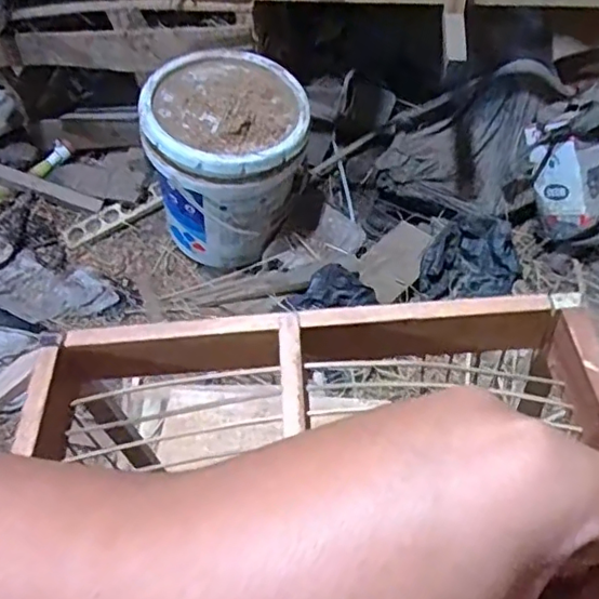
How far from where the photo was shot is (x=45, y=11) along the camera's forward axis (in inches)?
50.82

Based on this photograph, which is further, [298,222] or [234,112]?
[298,222]

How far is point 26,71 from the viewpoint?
1.411 m

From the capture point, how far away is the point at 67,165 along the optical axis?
1.478 m

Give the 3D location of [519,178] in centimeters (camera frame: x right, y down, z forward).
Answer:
(46.5, -25.5, 128.5)

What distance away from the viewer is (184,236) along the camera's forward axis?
126.2 cm

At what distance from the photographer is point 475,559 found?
0.398 ft

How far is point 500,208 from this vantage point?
1293 mm

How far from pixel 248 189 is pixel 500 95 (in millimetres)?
631

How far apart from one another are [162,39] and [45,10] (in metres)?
0.305

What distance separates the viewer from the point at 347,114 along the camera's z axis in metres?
1.542

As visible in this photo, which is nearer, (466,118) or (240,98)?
(240,98)

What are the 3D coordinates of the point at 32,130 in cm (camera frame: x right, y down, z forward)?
(-64.8, -41.2, 148.0)

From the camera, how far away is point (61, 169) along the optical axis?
1.478 metres

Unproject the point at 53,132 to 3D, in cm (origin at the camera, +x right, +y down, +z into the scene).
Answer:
(-59.5, -40.4, 147.1)

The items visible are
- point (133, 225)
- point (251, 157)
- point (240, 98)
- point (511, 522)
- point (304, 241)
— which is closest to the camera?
point (511, 522)

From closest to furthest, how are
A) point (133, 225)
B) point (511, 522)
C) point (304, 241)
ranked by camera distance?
point (511, 522), point (304, 241), point (133, 225)

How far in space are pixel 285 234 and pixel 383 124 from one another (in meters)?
0.479

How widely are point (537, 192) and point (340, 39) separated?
642mm

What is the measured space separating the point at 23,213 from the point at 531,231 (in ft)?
3.583

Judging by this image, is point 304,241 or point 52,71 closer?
point 304,241

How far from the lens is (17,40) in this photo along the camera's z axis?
50.42 inches

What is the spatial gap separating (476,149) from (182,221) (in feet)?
2.145
